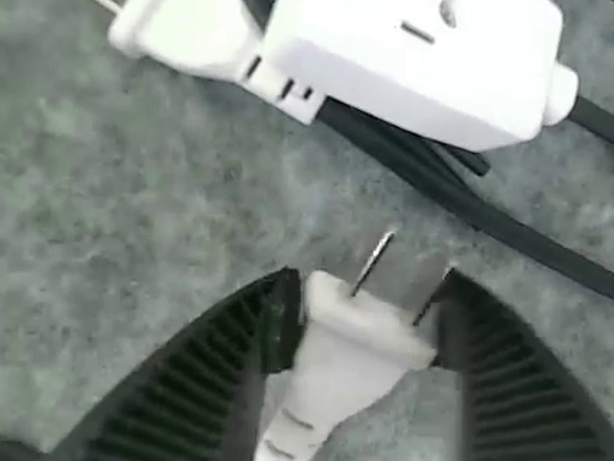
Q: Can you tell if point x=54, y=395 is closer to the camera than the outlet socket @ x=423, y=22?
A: no
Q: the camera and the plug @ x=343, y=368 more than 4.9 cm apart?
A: yes
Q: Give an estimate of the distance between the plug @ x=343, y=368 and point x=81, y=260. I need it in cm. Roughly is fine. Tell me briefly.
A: The plug @ x=343, y=368 and point x=81, y=260 are 6 cm apart.
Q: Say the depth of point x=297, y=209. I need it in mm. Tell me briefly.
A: Measured from the camera, point x=297, y=209 is 132 mm away.
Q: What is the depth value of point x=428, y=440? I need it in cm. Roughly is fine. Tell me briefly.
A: Point x=428, y=440 appears at a camera distance of 14 cm.
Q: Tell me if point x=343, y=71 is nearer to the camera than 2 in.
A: no
